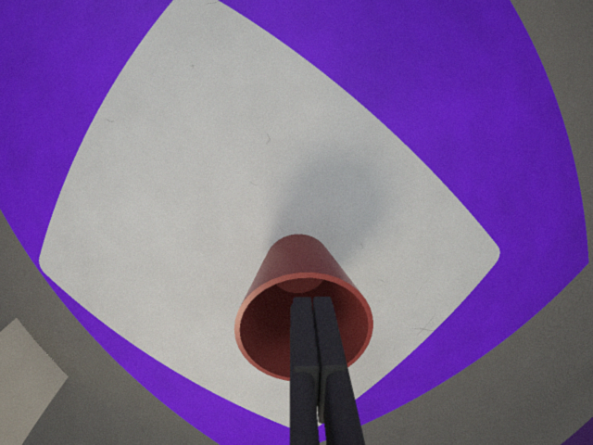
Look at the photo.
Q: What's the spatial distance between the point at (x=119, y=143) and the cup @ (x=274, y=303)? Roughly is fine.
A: 18 centimeters
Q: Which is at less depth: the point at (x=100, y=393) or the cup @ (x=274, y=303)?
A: the cup @ (x=274, y=303)
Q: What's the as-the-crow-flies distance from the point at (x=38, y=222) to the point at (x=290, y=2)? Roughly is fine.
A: 31 centimeters
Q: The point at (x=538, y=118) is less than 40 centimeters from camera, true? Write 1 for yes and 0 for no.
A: 1
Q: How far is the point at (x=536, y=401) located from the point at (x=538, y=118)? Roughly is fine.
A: 258 centimeters
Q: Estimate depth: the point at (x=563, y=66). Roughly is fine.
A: 87 centimeters
